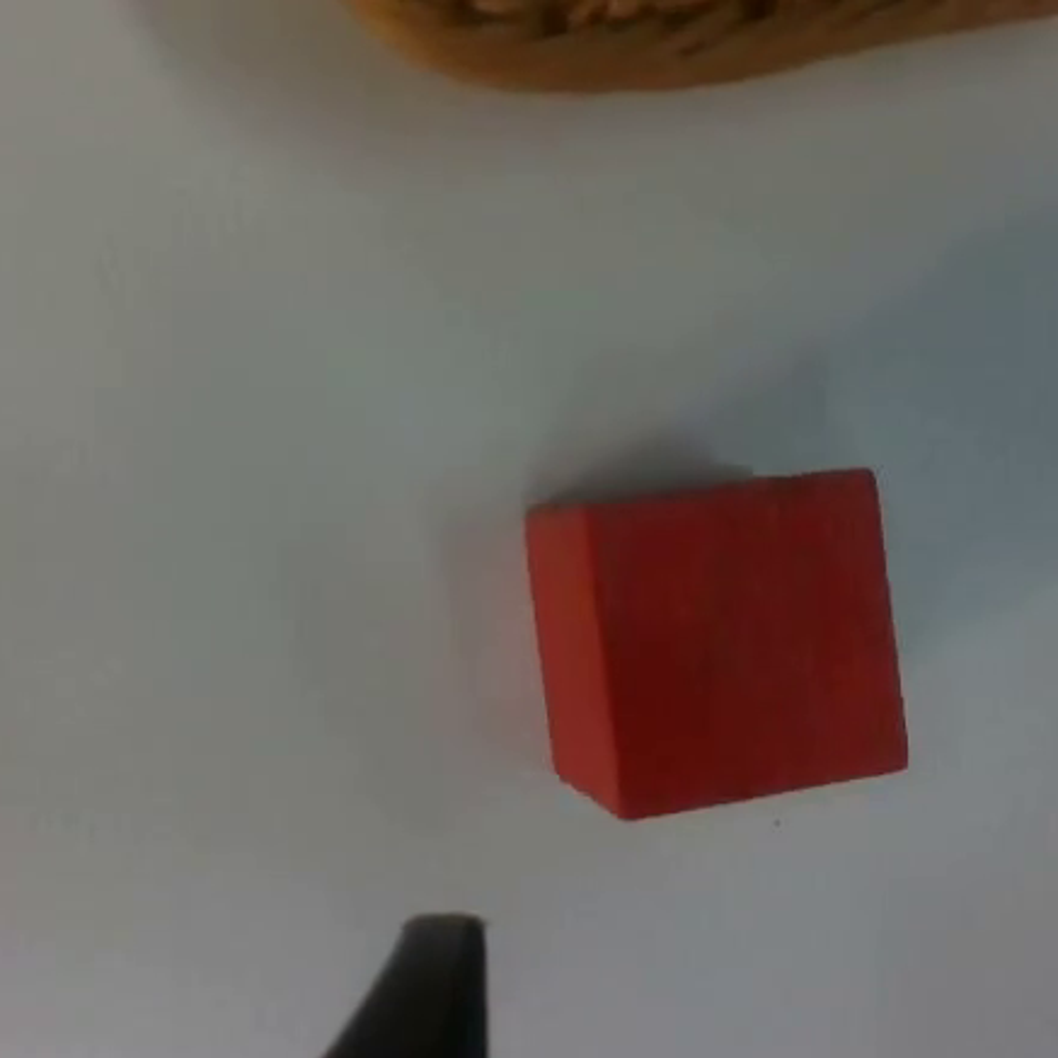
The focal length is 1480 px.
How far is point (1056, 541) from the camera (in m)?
0.294
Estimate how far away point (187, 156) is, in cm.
26.1
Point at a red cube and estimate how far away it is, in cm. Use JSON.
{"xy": [720, 640], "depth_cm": 23.1}
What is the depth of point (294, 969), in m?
0.266
